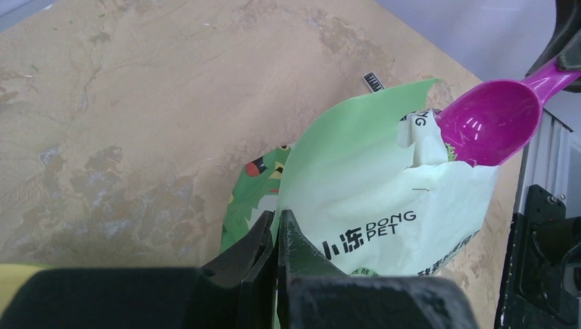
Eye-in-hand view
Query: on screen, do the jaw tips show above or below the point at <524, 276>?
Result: The jaw tips appear above the point at <524, 276> in the photo.
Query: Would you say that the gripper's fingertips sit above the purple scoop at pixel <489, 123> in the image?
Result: No.
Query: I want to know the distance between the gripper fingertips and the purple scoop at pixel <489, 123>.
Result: My estimate: 0.207 metres.
